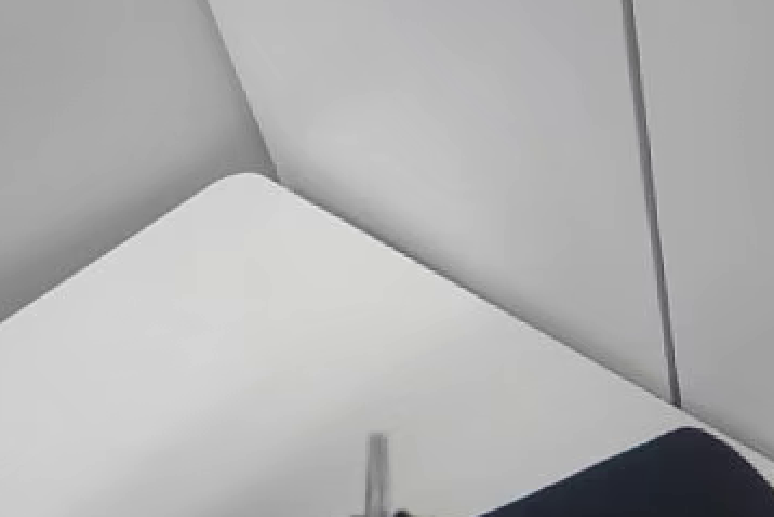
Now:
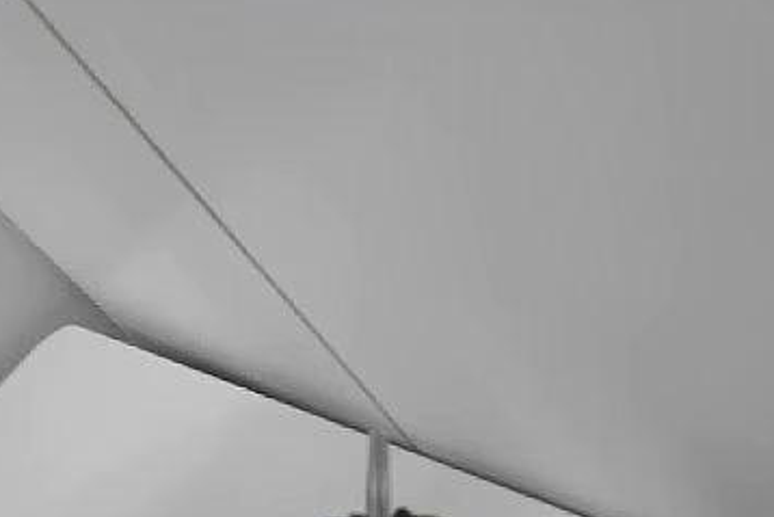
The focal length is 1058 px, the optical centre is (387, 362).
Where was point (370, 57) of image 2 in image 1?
out of view
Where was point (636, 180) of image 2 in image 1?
out of view
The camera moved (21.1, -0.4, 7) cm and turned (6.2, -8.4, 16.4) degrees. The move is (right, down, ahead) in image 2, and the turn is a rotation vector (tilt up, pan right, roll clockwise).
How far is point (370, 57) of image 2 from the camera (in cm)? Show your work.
Same point in image 1: out of view, so can't triangulate
Depth by eye ~ 20.9 cm
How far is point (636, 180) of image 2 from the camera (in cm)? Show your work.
Same point in image 1: out of view, so can't triangulate
Depth by eye ~ 18.1 cm
